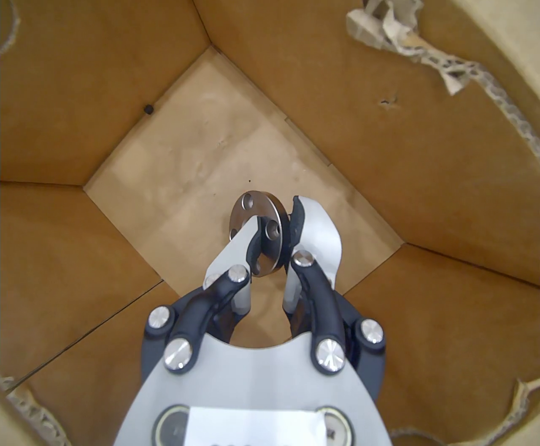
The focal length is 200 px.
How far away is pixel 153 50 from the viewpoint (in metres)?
0.161

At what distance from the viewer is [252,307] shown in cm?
21.9

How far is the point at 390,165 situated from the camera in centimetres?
12.3

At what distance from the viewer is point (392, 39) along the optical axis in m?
0.061

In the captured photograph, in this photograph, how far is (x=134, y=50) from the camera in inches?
5.90

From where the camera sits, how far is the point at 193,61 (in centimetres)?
20.0

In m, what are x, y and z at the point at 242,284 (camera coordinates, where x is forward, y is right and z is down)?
(0.083, -0.010, 0.028)

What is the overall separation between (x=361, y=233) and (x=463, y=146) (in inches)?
5.56

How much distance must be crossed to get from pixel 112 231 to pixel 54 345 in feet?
0.425

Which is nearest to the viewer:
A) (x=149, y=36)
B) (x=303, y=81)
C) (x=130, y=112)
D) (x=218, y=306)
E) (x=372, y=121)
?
(x=218, y=306)

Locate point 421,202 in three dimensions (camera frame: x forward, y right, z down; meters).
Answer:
(0.125, 0.100, -0.010)

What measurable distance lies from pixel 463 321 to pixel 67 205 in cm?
32.8

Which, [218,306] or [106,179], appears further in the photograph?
[106,179]

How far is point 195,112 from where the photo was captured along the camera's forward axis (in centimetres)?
20.5

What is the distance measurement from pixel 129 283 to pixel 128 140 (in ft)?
0.494

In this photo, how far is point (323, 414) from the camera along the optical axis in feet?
0.150

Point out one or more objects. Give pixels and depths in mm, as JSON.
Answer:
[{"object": "open cardboard box", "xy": [83, 104], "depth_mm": 154}]

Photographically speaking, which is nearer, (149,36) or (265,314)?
(149,36)
